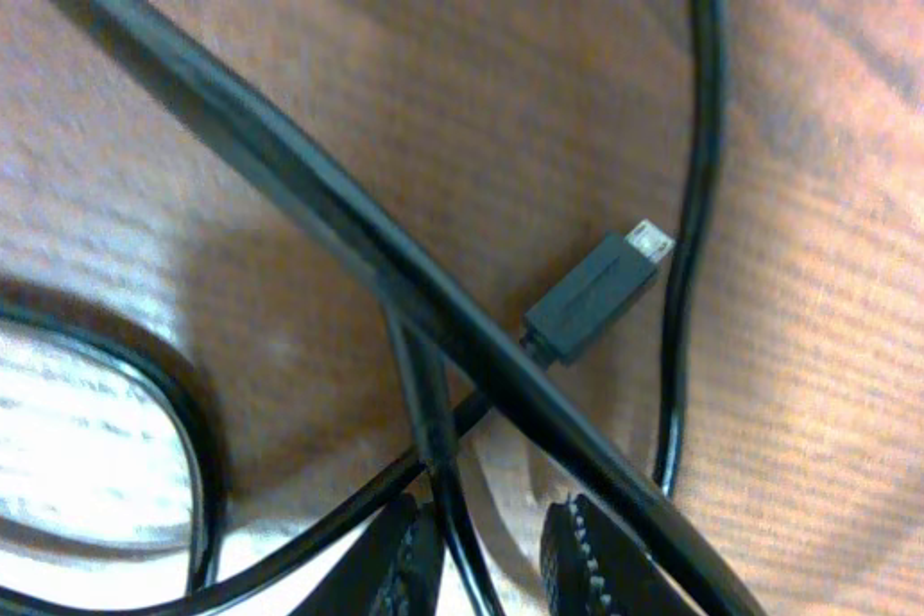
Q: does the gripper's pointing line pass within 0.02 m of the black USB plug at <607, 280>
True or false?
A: false
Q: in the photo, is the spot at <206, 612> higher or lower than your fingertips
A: The spot at <206, 612> is lower in the photo.
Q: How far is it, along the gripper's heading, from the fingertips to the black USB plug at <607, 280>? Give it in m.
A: About 0.018 m along the axis.
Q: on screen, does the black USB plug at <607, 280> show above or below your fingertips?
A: In the frame, the black USB plug at <607, 280> is above the fingertips.
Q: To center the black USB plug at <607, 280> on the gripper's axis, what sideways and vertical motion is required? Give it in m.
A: You'd move 0.020 m right and 0.037 m up.
